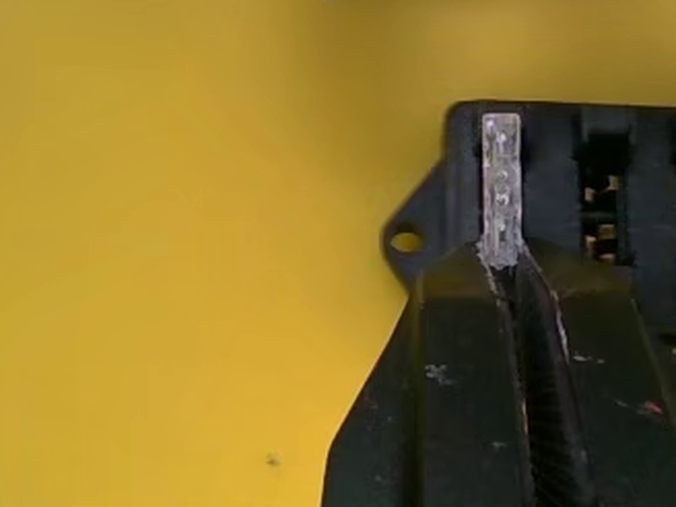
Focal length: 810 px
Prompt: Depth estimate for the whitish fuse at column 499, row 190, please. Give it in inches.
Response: That's 4 in.

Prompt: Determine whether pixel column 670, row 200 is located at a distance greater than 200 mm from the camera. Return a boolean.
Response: false

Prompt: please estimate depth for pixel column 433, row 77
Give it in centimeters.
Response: Estimated at 14 cm.

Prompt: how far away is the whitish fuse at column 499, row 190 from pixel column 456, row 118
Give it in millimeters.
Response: Straight line: 16 mm.

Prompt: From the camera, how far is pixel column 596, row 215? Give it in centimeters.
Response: Roughly 11 cm from the viewpoint.

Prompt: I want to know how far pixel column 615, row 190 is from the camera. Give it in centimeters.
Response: Somewhere near 11 cm.

